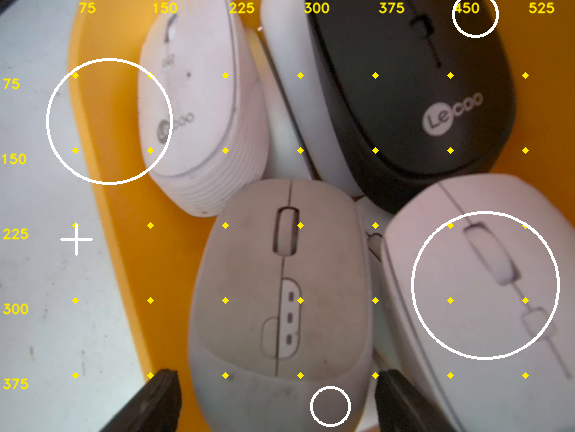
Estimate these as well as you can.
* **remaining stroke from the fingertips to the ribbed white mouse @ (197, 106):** 6.2 cm.
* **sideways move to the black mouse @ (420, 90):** 4.6 cm right.
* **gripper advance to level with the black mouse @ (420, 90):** 4.2 cm.
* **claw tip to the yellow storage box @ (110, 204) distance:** 10.1 cm.
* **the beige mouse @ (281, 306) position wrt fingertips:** 0.2 cm left, 3.0 cm up, 0.5 cm forward.
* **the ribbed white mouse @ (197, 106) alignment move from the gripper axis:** 4.0 cm left, 8.3 cm up.
